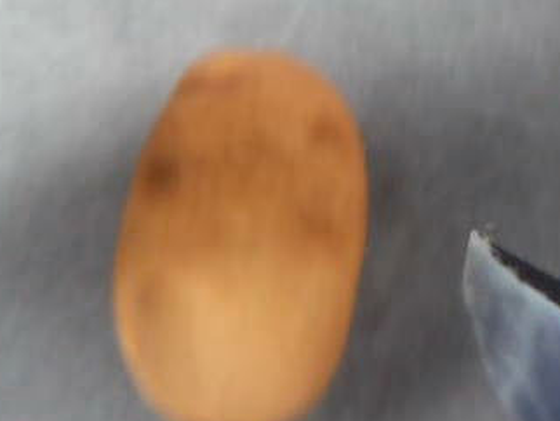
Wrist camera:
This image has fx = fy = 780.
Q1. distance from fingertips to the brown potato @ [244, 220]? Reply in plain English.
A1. I estimate 3.3 centimeters.

